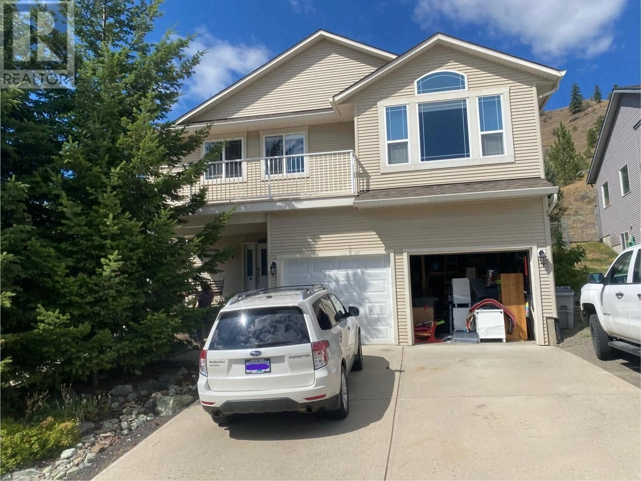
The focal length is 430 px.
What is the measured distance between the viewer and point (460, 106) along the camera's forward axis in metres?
11.2

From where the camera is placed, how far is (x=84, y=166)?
7.02m

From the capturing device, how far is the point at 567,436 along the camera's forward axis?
484 cm

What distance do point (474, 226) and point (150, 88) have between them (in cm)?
786

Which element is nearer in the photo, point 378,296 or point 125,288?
point 125,288

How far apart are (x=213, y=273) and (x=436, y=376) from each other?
4.89 meters

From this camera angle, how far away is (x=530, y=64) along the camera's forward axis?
35.0ft

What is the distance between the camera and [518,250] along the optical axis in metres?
10.8

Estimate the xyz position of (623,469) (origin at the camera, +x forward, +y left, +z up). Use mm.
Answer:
(4074, -2841, -2141)

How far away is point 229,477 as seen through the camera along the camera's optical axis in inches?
174

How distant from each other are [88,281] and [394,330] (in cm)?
715

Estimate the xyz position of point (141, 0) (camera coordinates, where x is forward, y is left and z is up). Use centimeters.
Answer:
(950, 392, 525)

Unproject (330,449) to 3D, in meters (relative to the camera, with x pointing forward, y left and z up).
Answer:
(4.88, -0.12, -2.34)

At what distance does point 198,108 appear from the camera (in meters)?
14.3

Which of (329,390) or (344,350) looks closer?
(329,390)

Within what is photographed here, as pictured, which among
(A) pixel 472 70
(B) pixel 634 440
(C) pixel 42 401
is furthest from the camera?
(A) pixel 472 70

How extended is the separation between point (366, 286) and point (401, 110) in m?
4.72

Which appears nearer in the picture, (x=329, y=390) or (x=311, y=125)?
(x=329, y=390)

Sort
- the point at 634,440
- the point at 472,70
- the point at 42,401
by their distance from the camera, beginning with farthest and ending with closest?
the point at 472,70 → the point at 42,401 → the point at 634,440

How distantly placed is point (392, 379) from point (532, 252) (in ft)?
17.2

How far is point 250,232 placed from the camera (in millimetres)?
13547

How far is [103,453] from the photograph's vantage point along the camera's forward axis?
529cm

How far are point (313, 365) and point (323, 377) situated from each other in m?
0.18
